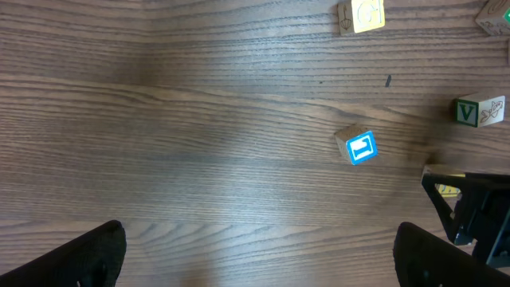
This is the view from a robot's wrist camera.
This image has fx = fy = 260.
If you swept your gaze across the photo from one side edge to the other, which edge, left or right, should you start from to reach the whitish block at 479,107 as late as possible? -> left
Consider two statements: the blue-framed end cube at 362,147 is to the right of the whitish block at 479,107, and the blue-framed end cube at 362,147 is to the left of the whitish block at 479,107. Which statement holds, the first claim or the second claim? -> the second claim
